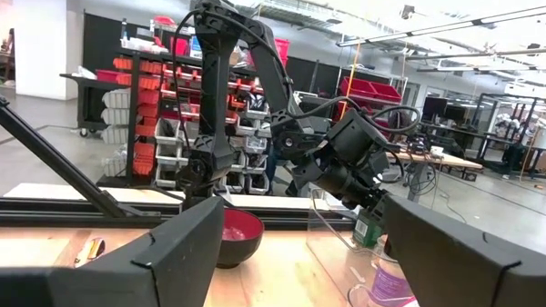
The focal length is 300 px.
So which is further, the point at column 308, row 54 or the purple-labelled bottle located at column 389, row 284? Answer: The point at column 308, row 54 is the more distant one.
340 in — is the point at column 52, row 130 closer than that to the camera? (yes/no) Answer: Yes
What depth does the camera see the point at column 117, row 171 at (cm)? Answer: It's roughly 257.3 cm from the lens.
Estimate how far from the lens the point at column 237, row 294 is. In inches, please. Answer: Roughly 16.1 in from the viewpoint.
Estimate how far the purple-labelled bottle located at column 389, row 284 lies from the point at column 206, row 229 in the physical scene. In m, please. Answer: About 0.384 m apart.
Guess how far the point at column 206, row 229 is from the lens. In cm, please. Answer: Approximately 8.6 cm.
